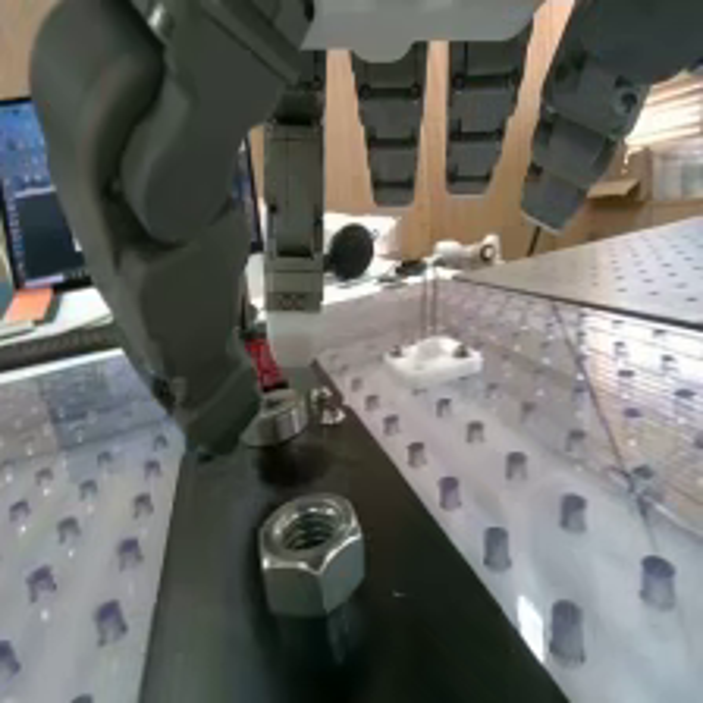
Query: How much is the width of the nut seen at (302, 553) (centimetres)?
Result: approx. 1.9 centimeters
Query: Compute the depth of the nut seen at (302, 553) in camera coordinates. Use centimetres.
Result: approx. 7.6 centimeters
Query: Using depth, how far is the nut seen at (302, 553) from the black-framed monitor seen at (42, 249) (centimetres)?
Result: approx. 110.7 centimeters
